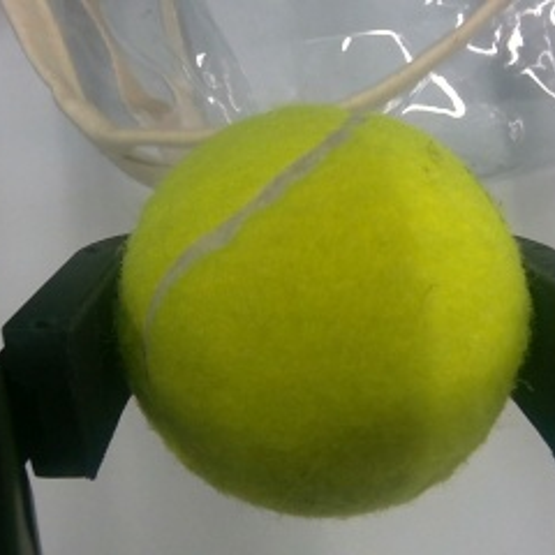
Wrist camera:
the yellow-green tennis ball @ (324, 308) z distance from camera (inches):
3
